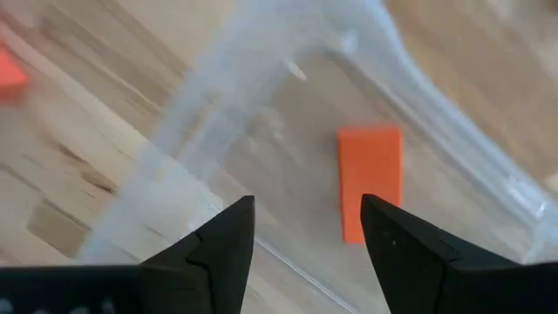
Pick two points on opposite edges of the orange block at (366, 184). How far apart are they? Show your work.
Physical span ≈ 3.3 cm
Endpoints: (339, 186), (402, 182)
Apparent span = √((402 - 339)² + (186 - 182)²) = 63 px
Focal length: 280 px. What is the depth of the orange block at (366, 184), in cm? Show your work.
Distance = focal length · physical span / apparent span = 280 · 3.3 / 63 = 14.7 cm
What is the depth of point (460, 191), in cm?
15.5
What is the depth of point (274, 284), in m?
0.20
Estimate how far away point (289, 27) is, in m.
0.14
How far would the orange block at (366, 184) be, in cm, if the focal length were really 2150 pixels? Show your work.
Distance = focal length · physical span / apparent span = 2150 · 3.3 / 63 = 112.6 cm
